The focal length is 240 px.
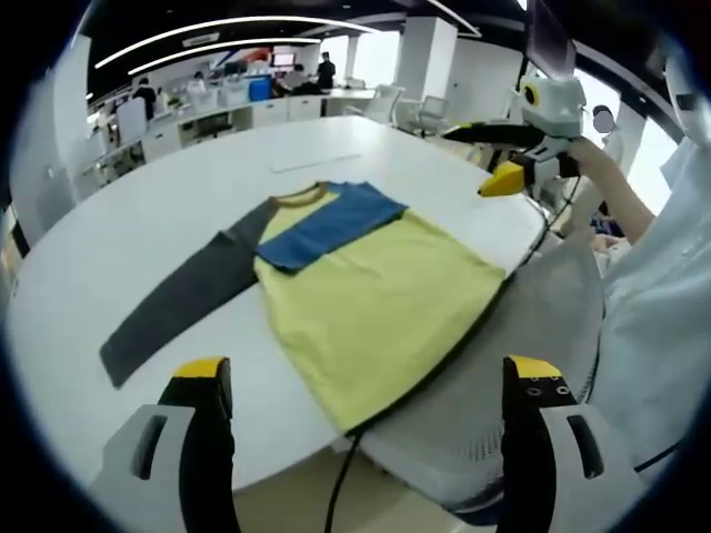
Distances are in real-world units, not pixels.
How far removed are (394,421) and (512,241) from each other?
1.535 feet

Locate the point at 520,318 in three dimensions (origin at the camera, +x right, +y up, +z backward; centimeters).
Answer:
(25.9, -9.7, -32.0)

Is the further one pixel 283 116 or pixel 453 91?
pixel 453 91

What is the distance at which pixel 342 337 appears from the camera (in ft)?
0.899

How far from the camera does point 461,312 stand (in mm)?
317

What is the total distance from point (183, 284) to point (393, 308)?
325 millimetres

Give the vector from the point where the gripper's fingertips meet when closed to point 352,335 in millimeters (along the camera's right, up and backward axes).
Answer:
(-12, -42, -152)

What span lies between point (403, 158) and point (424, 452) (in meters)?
0.798

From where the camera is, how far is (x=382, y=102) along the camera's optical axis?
2.212 metres

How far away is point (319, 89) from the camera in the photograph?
7.526 feet

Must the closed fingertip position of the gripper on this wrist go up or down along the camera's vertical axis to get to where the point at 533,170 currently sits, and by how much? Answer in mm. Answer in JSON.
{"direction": "up", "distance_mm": 134}

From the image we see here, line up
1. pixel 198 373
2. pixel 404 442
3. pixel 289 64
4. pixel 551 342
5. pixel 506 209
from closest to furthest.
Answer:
pixel 198 373 → pixel 404 442 → pixel 551 342 → pixel 506 209 → pixel 289 64

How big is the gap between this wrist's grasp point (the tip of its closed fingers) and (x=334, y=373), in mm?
140

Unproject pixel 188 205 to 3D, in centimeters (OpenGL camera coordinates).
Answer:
(-42.0, 12.9, -43.4)

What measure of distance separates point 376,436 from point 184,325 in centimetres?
27.7

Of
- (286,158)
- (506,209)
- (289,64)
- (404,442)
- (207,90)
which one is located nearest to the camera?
(404,442)

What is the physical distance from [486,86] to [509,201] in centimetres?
459.9

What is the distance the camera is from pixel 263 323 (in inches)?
10.73

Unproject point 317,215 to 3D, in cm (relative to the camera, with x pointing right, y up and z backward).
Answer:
(-9.2, 8.5, -44.2)

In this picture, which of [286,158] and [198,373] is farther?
[286,158]

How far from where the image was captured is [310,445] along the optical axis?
177 millimetres

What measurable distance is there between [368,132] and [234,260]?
0.877m

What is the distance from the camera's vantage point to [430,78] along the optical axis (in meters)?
3.200

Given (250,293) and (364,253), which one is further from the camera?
(364,253)

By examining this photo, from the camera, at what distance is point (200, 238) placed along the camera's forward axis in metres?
0.364

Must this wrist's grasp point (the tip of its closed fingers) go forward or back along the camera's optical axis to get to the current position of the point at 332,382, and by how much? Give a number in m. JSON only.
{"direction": "forward", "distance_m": 0.105}

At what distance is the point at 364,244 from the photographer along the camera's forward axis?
0.400 metres
